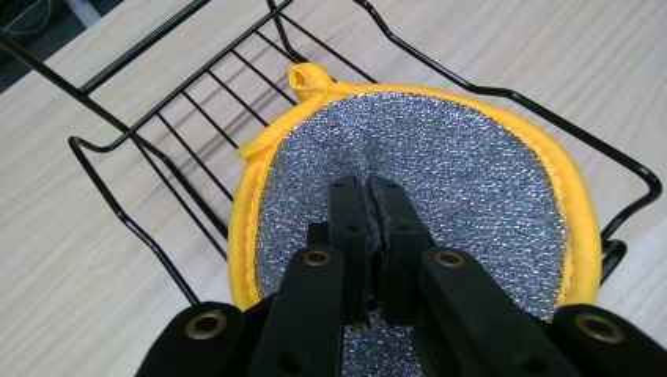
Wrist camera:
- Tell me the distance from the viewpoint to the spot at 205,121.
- 21.5 centimeters
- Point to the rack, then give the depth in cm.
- 158,134, 21.6 centimeters
